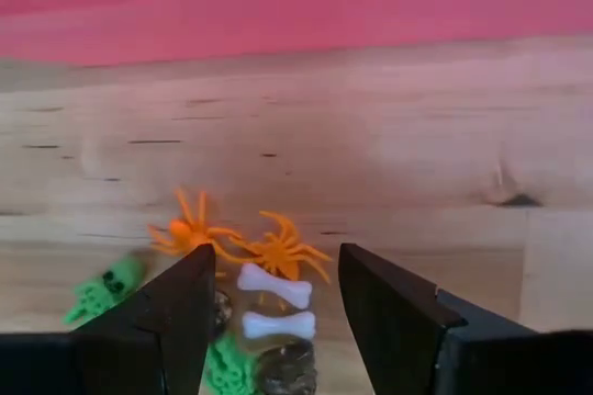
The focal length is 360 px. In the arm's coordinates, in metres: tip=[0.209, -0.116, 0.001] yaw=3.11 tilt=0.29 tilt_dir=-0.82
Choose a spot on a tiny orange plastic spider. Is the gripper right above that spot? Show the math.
Tiny orange plastic spider: at (281, 252)
Going straight down, the gripper lands at: (285, 248)
Gap right in the image ≈ -0.002 m
Gap up in the image ≈ -0.002 m
Image right, in the arm's axes = (cos(yaw), sin(yaw)) = (cos(3.11), sin(3.11)) = (-1.000, 0.032)
Image up, in the arm's axes = (-sin(yaw), cos(yaw)) = (-0.032, -1.000)
Move = gap right × image right + gap up × image up = -0.002 × (-1.000, 0.032) + (-0.002) × (-0.032, -1.000) = (0.002, 0.002) m
Target = tip + move = (0.209, -0.116) + (0.002, 0.002) = (0.211, -0.114) m
Length of the move = √(0.002² + 0.002²) = 0.003 m
Lined up (within 0.02 m)? 0.003 < 0.02, so yes
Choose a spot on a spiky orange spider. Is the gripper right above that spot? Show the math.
Spiky orange spider: at (191, 234)
Going straight down, the gripper lands at: (285, 248)
Gap right in the image ≈ -0.033 m
Gap up in the image ≈ 0.003 m
Image right, in the arm's axes = (cos(yaw), sin(yaw)) = (cos(3.11), sin(3.11)) = (-1.000, 0.032)
Image up, in the arm's axes = (-sin(yaw), cos(yaw)) = (-0.032, -1.000)
Move = gap right × image right + gap up × image up = -0.033 × (-1.000, 0.032) + 0.003 × (-0.032, -1.000) = (0.033, -0.004) m
Target = tip + move = (0.209, -0.116) + (0.033, -0.004) = (0.242, -0.120) m
Length of the move = √(0.033² + (-0.004)²) = 0.033 m
Lined up (within 0.02 m)? 0.033 ≥ 0.02, so no
